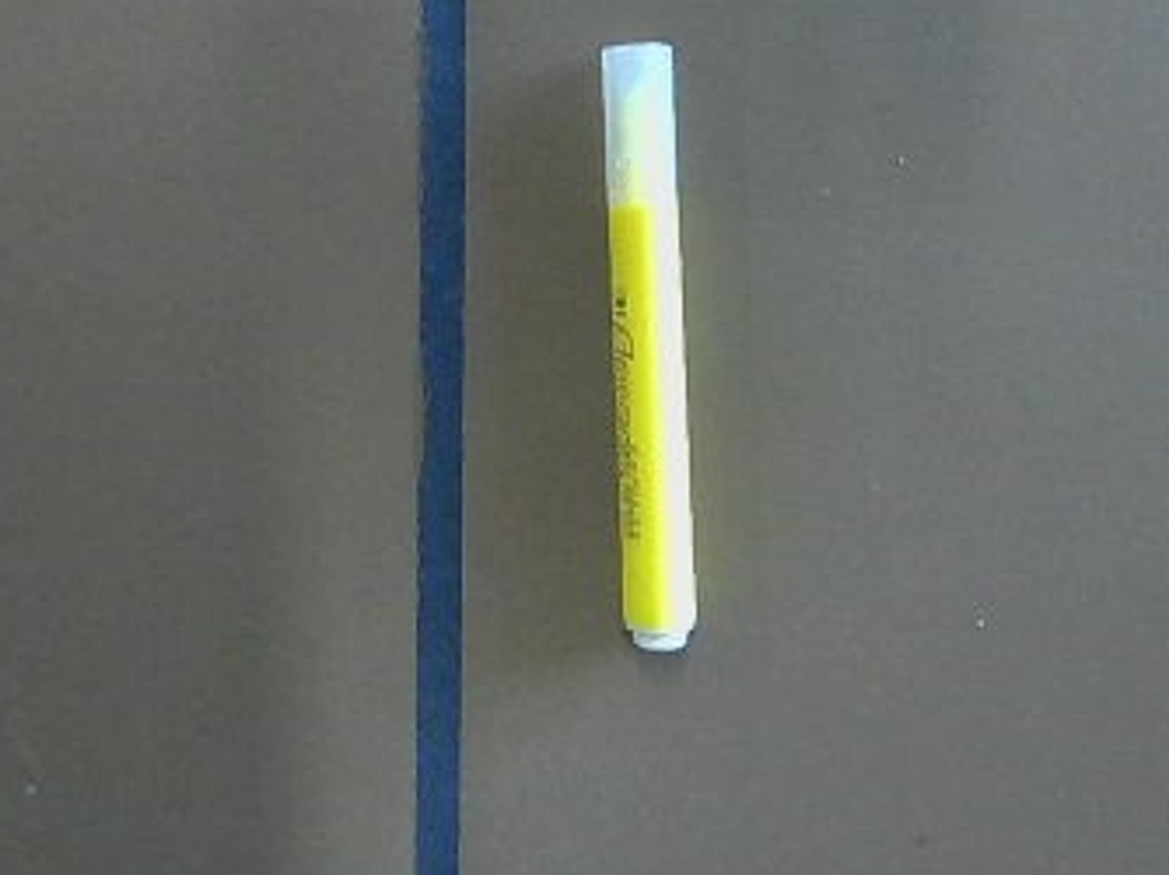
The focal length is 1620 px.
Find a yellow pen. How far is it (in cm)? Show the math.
Location: (642, 71)
Edges: (636, 47), (660, 648)
Size in pixels = √((660 − 636)² + (648 − 47)²) = 601 px
Physical size ≈ 13.1 cm
Depth = focal length × physical size / size in pixels = 1620 × 13.1 / 601 = 35.3 cm
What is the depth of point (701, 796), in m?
0.36
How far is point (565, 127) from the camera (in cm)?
36.6
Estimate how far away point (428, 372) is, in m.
0.37
